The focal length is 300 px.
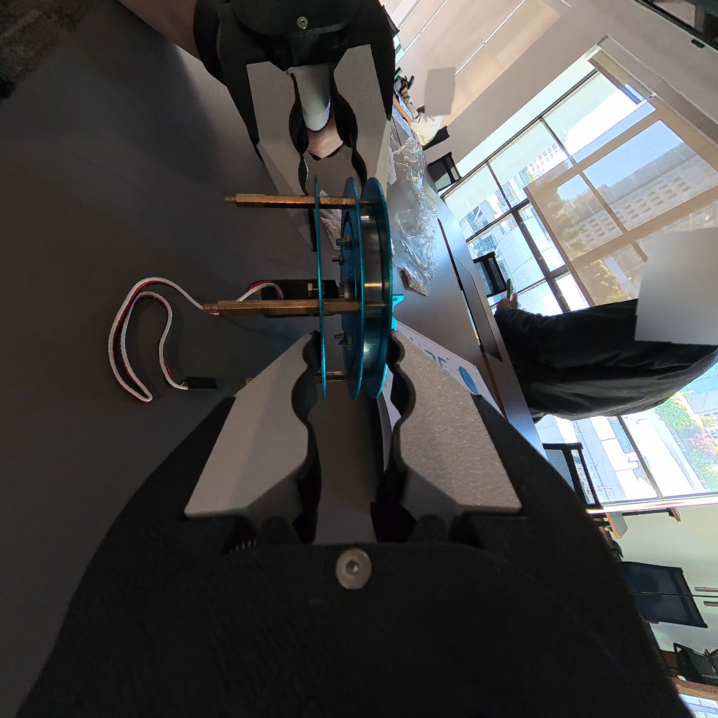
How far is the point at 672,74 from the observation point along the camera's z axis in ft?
9.707

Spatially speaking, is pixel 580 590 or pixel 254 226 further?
pixel 254 226

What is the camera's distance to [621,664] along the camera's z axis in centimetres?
4.3

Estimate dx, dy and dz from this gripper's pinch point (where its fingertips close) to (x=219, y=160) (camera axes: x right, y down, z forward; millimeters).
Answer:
(-114, -150, 95)

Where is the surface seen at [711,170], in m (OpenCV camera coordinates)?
(3.264, -1.742, 2.787)

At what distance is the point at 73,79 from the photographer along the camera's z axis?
0.183 meters

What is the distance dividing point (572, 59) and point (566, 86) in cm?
26.1

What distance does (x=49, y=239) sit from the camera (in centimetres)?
14.0

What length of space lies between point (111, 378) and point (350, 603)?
0.474 feet

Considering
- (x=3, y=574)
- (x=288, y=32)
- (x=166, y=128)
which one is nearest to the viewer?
(x=3, y=574)

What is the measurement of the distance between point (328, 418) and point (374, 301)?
0.394ft

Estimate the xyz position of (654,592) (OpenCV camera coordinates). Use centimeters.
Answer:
(284.8, 225.1, 289.9)

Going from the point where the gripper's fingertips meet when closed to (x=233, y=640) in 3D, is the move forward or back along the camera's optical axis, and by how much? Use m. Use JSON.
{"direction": "back", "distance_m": 0.110}

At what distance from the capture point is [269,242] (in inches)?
9.87

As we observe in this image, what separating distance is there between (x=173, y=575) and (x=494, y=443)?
7.4cm

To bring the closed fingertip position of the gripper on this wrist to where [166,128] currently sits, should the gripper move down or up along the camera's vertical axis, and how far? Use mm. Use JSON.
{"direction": "up", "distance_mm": 156}

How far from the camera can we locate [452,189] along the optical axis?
498.0 centimetres

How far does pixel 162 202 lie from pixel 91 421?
0.471ft

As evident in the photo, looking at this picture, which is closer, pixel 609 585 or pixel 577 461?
pixel 609 585

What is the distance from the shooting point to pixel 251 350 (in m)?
0.195

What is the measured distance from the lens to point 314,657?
41 millimetres

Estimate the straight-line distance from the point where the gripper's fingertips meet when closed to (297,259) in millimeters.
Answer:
150

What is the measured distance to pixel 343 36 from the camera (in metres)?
0.175

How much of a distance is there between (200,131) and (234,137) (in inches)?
1.47

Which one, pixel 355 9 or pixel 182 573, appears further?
pixel 355 9

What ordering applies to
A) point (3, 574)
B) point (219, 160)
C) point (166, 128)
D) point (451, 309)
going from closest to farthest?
1. point (3, 574)
2. point (166, 128)
3. point (219, 160)
4. point (451, 309)

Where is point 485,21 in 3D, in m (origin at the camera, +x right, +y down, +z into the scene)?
(2.011, -5.383, 4.799)
